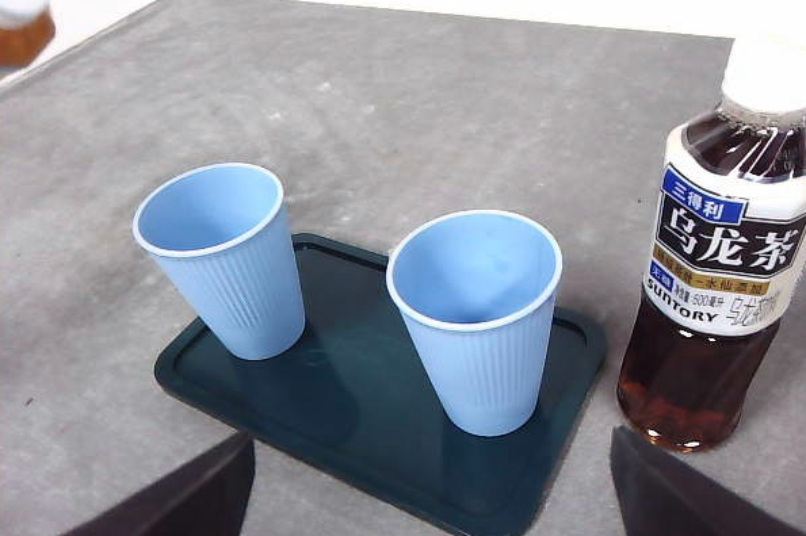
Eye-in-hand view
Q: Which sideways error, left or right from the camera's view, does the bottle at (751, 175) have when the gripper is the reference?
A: right
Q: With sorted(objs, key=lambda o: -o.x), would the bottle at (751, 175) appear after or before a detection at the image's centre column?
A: before
